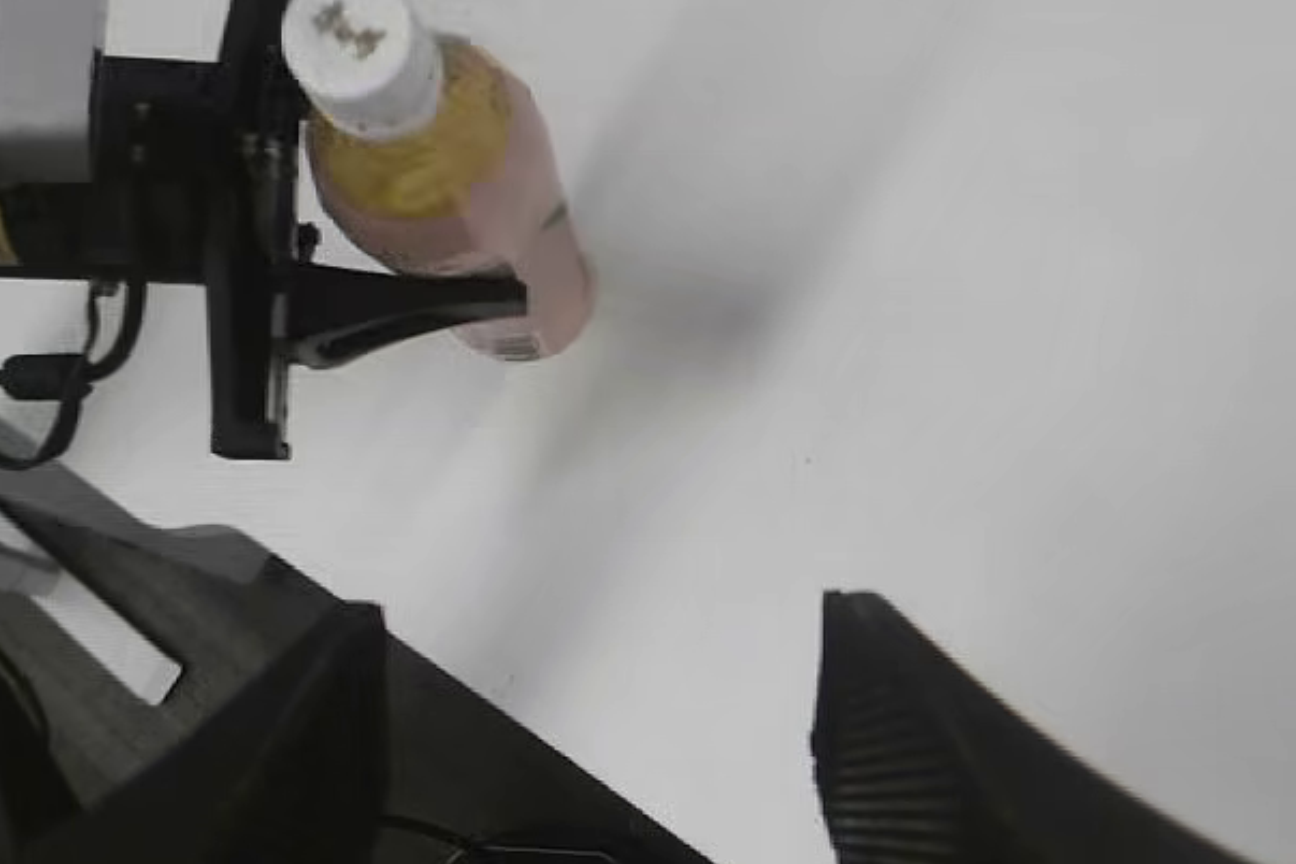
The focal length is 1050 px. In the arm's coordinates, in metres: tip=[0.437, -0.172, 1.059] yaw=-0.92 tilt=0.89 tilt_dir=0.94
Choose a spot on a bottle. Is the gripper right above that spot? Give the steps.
Bottle: at (491, 200)
Where the gripper would land: (864, 839)
Gap right in the picture ~ -0.066 m
Gap up in the picture ~ 0.159 m
Picture right, in the arm's axes = (cos(yaw), sin(yaw)) = (cos(-0.92), sin(-0.92)) = (0.606, -0.796)
Picture up, in the arm's axes = (-sin(yaw), cos(yaw)) = (0.796, 0.606)
Move = gap right * picture right + gap up * picture up = -0.066 * (0.606, -0.796) + 0.159 * (0.796, 0.606) = (0.087, 0.149) m
Target = tip + move = (0.437, -0.172) + (0.087, 0.149) = (0.524, -0.023) m
Distance to move = sqrt(0.087**2 + 0.149**2) = 0.173 m
Lined up (within 0.02 m)? 0.173 >= 0.02, so no
